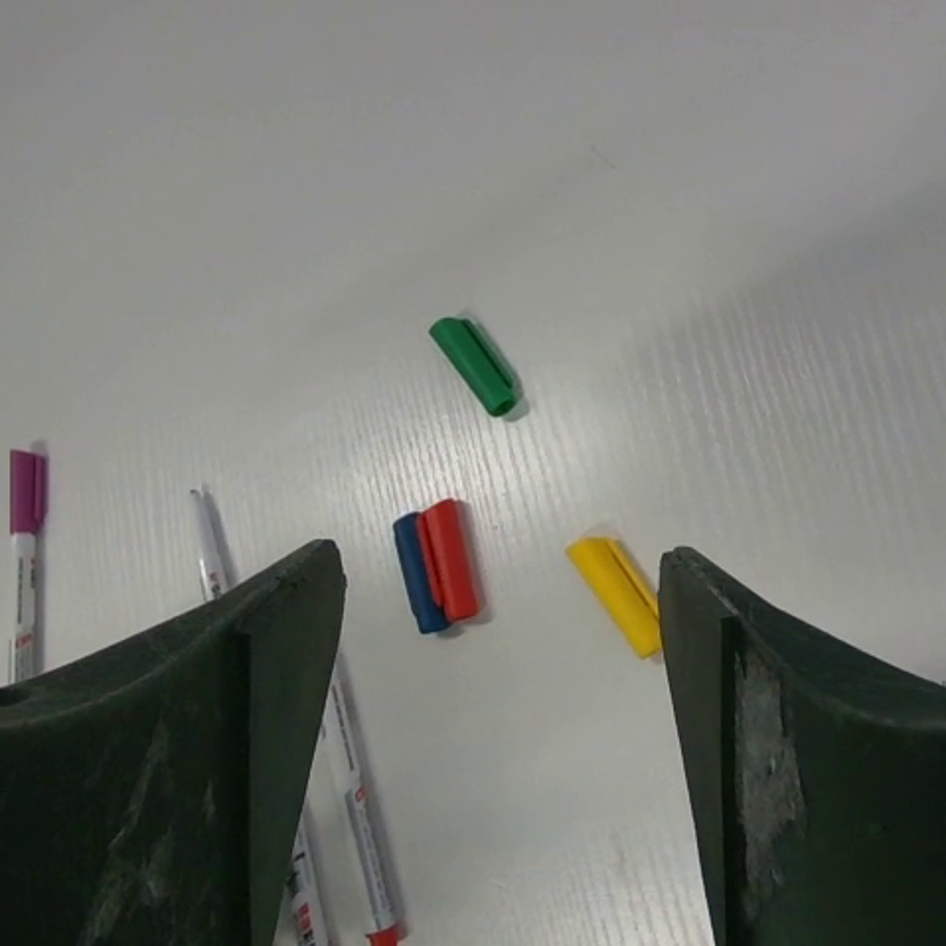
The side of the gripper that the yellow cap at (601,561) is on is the right.
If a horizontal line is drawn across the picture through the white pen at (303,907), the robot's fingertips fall above it.
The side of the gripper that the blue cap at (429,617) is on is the left.
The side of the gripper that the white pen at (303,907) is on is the left.
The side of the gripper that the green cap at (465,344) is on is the left.
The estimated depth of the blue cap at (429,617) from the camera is 10 inches.
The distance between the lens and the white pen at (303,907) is 11 inches.
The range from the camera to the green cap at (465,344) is 11 inches.
